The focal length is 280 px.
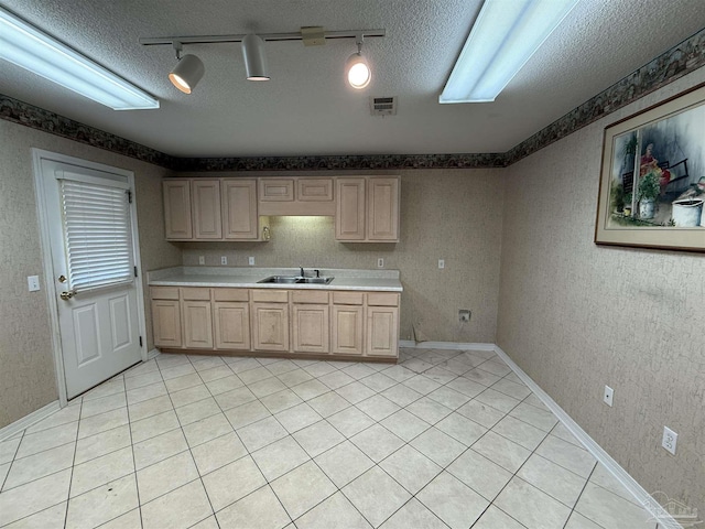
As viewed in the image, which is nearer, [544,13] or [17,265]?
[544,13]

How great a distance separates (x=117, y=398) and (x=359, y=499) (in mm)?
2380

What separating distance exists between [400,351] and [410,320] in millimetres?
419

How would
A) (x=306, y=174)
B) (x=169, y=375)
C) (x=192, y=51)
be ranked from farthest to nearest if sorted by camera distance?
(x=306, y=174) > (x=169, y=375) > (x=192, y=51)

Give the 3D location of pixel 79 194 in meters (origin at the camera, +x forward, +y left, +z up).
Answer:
(2.52, 2.49, 0.64)

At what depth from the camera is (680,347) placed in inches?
55.1

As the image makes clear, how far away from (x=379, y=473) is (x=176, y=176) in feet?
13.2

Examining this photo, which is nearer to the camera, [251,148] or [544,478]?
[544,478]

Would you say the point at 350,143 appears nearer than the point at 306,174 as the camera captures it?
Yes

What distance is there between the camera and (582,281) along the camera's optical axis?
207 centimetres

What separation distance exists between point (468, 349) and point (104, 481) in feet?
11.8

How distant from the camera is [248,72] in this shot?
53.1 inches

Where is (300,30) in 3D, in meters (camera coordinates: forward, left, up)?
(1.33, 0.25, 1.13)

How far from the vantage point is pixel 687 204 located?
1.36m

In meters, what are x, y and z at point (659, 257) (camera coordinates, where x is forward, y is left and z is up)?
(1.51, -1.68, 0.04)

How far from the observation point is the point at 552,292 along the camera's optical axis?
7.95 feet

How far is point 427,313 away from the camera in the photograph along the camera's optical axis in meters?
3.64

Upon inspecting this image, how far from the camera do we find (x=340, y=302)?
3164 millimetres

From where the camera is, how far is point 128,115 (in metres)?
2.29

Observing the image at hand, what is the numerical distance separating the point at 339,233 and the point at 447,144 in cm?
157

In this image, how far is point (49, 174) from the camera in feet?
7.48

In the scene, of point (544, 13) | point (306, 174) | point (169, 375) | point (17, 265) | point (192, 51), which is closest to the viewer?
point (544, 13)

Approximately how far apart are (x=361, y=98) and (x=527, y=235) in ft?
7.02
